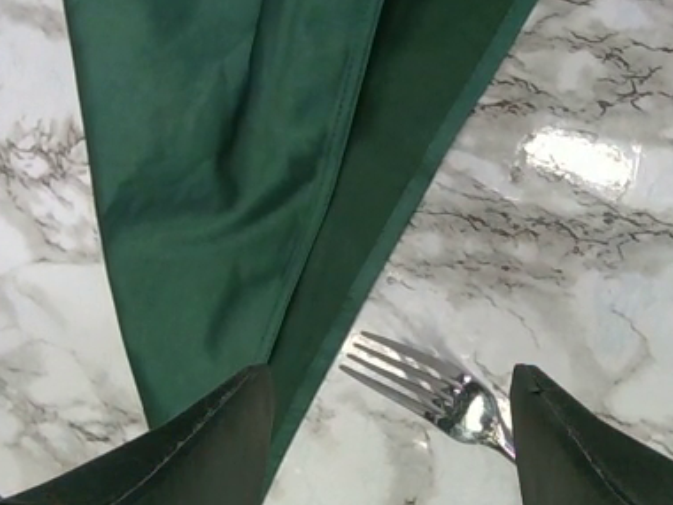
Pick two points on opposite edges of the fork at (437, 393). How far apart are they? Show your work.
Actual span ≈ 2.7 cm
Edges: (424, 417), (455, 365)
Apparent span = √((455 − 424)² + (417 − 365)²) = 61 px
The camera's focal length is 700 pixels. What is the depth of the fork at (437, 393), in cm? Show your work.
Depth = focal length × actual span / apparent span = 700 × 2.7 / 61 = 31.0 cm
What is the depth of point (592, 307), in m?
0.272
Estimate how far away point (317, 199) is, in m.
0.315
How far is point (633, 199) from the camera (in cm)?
26.5
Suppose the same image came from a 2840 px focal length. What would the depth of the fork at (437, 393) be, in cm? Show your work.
Depth = focal length × actual span / apparent span = 2840 × 2.7 / 61 = 125.7 cm
